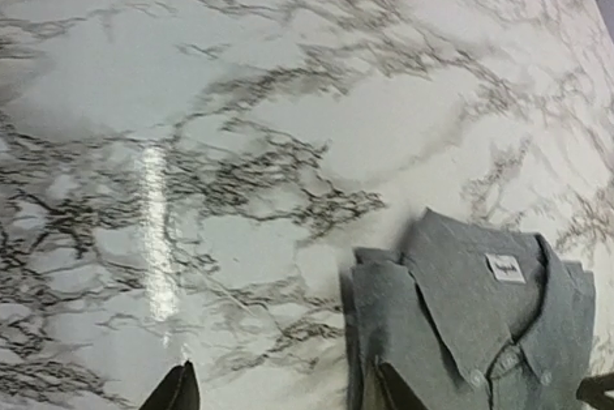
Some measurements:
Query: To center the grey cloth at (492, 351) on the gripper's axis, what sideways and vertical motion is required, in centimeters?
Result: right by 13.6 centimetres, then down by 12.7 centimetres
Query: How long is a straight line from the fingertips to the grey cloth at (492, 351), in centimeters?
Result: 21.4 centimetres
